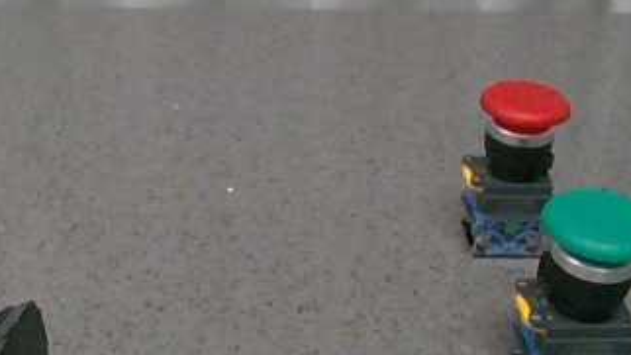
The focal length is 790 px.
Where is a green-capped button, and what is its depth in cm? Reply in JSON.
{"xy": [606, 228], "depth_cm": 25.8}
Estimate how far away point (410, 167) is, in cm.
44.3
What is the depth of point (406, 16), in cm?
67.4
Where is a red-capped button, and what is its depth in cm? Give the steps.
Pixel: (522, 106)
Edge pixels: (483, 107), (569, 107)
Size in the image = 569 - 483 = 86 px
Physical size ~ 3.6 cm
Distance from the camera = focal length * physical size / size in the image = 790 * 3.6 / 86 = 33.1 cm
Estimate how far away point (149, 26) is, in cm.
64.9
